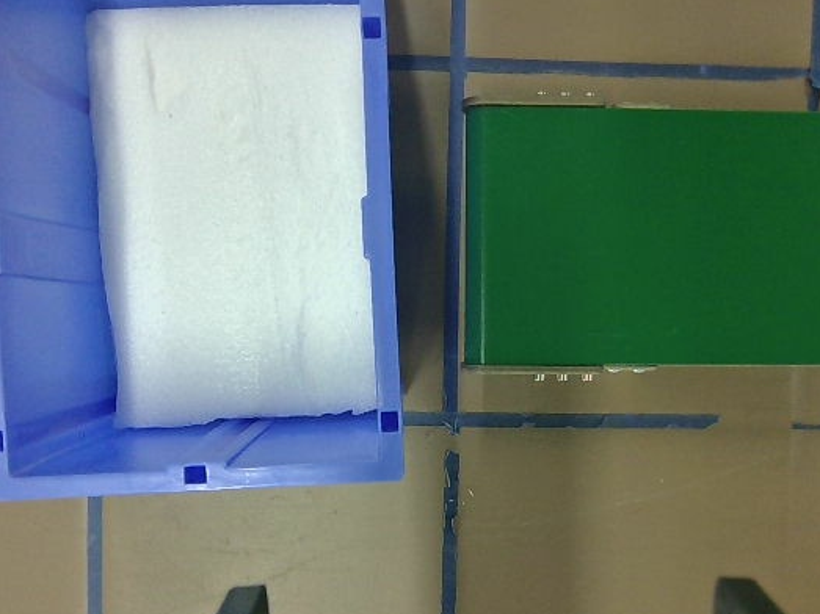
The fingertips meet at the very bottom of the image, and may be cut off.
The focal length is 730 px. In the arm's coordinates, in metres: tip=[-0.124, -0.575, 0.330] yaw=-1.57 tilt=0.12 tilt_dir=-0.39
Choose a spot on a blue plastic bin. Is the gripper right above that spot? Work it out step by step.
Blue plastic bin: pixel (54, 442)
Where the gripper would land: (429, 425)
Gap right in the picture ≈ -0.206 m
Gap up in the picture ≈ 0.008 m, after correcting for the viewing angle (in raw pixels, the point is below the landing spot)
Picture right, in the arm's axes = (cos(yaw), sin(yaw)) = (cos(-1.57), sin(-1.57)) = (0.001, -1.000)
Picture up, in the arm's axes = (-sin(yaw), cos(yaw)) = (1.000, 0.001)
Move = gap right * picture right + gap up * picture up = -0.206 * (0.001, -1.000) + 0.008 * (1.000, 0.001) = (0.008, 0.206) m
New position = tip + move = (-0.124, -0.575) + (0.008, 0.206) = (-0.116, -0.369) m
Length of the move = sqrt(0.008^2 + 0.206^2) = 0.206 m
Lined up (within 0.02 m)? 0.206 >= 0.02, so no
